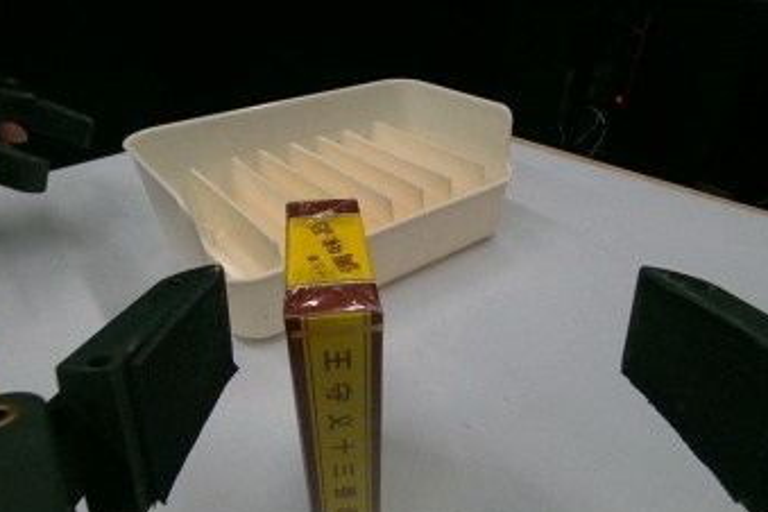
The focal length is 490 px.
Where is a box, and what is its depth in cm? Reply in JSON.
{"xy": [334, 306], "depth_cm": 11.7}
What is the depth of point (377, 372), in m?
0.127
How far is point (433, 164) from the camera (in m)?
0.367
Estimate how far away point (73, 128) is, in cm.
34.6
